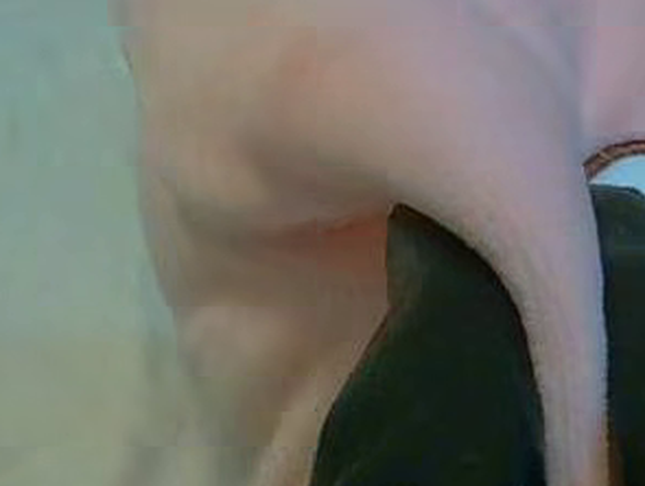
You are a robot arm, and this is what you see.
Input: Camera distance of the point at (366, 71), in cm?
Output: 8.7 cm
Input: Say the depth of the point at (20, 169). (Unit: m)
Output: 0.626 m
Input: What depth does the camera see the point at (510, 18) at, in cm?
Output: 10.4 cm
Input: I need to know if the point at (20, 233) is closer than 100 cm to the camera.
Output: Yes
